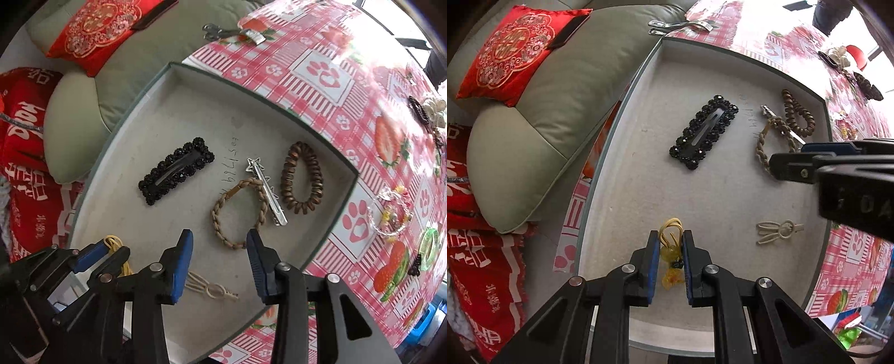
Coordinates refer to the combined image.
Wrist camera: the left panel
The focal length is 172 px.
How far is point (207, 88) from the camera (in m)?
0.150
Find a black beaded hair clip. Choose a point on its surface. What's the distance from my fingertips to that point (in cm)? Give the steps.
Where the fingertips would meet: pixel (220, 238), depth ≈ 12.9 cm
Black beaded hair clip: pixel (176, 170), depth ≈ 15.4 cm
Ahead = object depth − fingertip depth = 15.4 − 12.9 = 2.5 cm
Right of the fingertips ≈ -4.0 cm
Down from the fingertips ≈ -5.5 cm
Total distance = √(ahead² + right² + down²) = √(2.5² + (-4.0)² + (-5.5)²) = 7.2 cm
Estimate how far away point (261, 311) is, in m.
0.119
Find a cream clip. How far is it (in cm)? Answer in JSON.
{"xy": [210, 288], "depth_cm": 15.3}
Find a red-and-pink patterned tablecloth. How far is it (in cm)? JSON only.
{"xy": [321, 70], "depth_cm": 14.7}
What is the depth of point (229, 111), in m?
0.157
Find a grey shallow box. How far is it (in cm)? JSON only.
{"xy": [140, 140], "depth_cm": 17.1}
